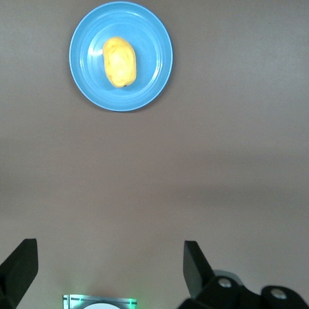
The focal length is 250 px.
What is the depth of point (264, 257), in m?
0.59
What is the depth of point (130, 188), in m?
0.56
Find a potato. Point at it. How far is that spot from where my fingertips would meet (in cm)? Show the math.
Where the fingertips would meet: at (112, 246), depth ≈ 16.4 cm
Potato: at (120, 62), depth ≈ 45.1 cm
Forward = object depth - fingertip depth = 45.1 - 16.4 = 28.7 cm
Right of the fingertips ≈ -0.6 cm
Down from the fingertips ≈ -22.9 cm
Total distance = √(forward² + right² + down²) = √(28.7² + (-0.6)² + (-22.9)²) = 36.7 cm
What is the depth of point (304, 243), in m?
0.58
